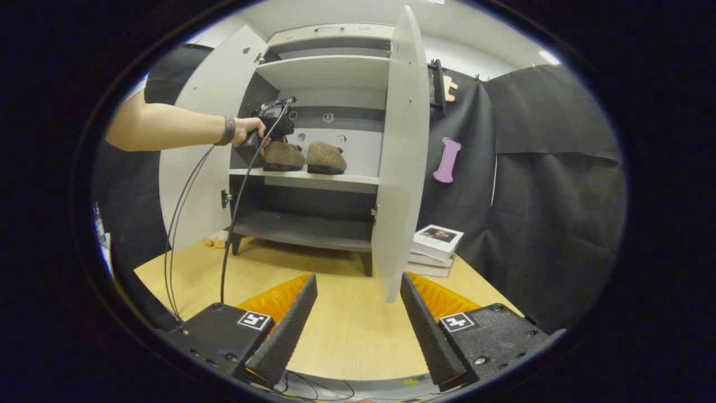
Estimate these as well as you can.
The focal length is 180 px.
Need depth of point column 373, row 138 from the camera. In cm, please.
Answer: Depth: 68 centimetres.
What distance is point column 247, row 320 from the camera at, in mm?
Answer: About 59 millimetres from the camera.
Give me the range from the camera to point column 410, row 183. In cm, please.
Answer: About 22 centimetres from the camera.
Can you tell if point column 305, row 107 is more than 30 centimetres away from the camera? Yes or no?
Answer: Yes
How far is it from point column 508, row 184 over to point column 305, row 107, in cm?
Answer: The distance is about 117 centimetres.
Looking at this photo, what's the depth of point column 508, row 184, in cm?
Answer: It's 77 centimetres away.
